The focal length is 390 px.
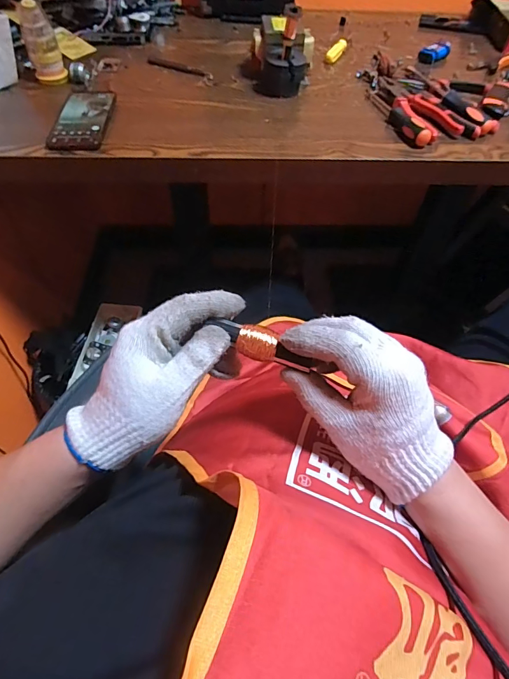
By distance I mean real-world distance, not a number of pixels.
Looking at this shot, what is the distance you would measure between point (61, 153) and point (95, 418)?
0.424m

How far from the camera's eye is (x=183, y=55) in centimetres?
72.5

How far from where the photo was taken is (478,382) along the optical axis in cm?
52.1

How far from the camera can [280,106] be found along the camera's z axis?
64.0cm

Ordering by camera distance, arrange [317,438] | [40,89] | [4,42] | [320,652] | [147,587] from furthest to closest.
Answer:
[40,89]
[4,42]
[317,438]
[147,587]
[320,652]

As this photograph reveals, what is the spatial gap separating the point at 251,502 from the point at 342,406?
0.117 meters

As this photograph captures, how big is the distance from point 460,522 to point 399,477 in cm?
5.4

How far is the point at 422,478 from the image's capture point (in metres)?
0.279

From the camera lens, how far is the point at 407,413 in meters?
0.265

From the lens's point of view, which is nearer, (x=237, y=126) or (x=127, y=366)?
(x=127, y=366)

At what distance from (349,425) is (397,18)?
1020 mm

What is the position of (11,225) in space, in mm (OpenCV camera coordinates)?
(-493, -231, 791)

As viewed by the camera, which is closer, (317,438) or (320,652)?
(320,652)

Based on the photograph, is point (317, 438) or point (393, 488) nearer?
point (393, 488)

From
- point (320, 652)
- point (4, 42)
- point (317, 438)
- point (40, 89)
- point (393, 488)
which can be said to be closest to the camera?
point (320, 652)

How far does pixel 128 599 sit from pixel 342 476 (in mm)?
170

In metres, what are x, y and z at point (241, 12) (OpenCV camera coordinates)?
(-0.028, -0.698, 0.835)

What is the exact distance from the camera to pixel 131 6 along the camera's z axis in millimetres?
784

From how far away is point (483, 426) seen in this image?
0.474 metres

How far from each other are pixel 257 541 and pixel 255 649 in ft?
0.131

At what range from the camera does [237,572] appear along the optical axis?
0.171 m

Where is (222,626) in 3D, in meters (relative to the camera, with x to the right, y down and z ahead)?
(-0.013, 0.114, 0.156)

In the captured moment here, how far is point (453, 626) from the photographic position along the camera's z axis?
210 millimetres
